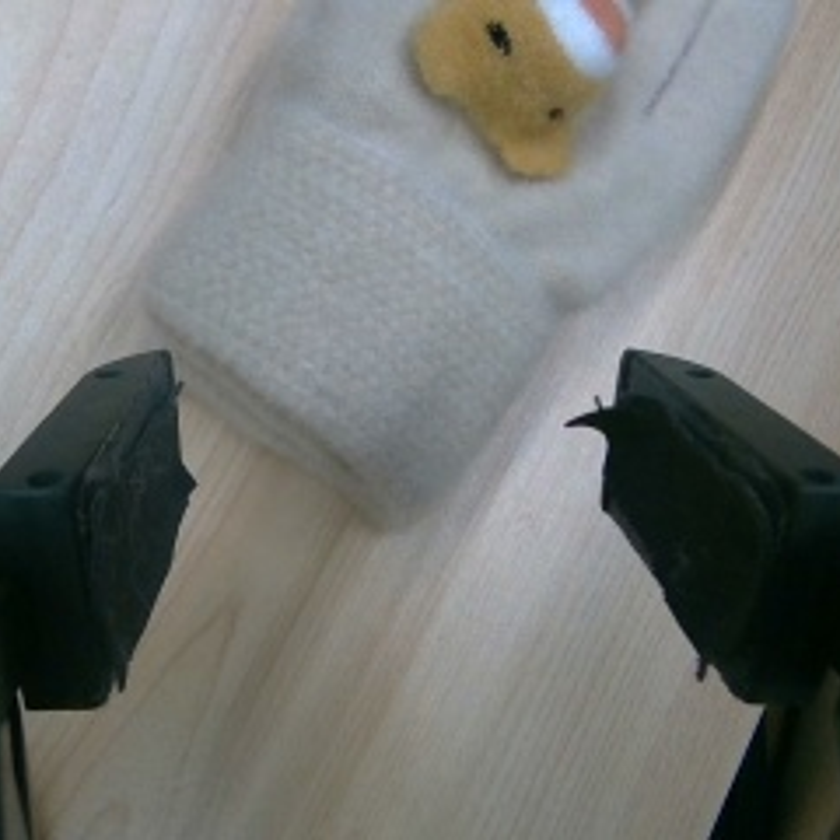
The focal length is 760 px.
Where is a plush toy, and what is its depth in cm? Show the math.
Location: (519, 57)
Edge pixels: (432, 89), (600, 89)
Size in pixels = 600 - 432 = 168 px
Physical size ~ 3.2 cm
Distance from the camera = focal length * physical size / size in pixels = 760 * 3.2 / 168 = 14.5 cm
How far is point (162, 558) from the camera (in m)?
0.096
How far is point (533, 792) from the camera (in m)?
0.175
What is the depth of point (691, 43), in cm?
18.1
